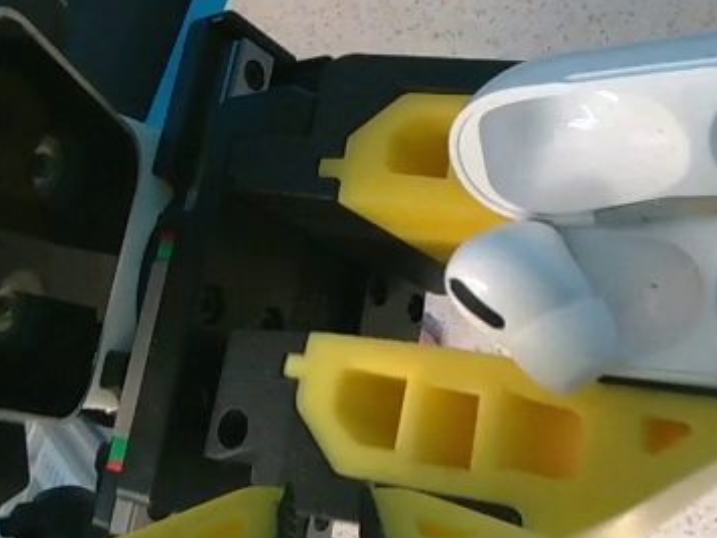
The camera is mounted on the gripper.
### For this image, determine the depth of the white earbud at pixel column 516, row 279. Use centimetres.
Approximately 9.6 cm.

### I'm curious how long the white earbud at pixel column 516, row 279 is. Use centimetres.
Approximately 2.1 cm.

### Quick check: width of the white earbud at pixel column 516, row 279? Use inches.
Approximately 0.5 in.

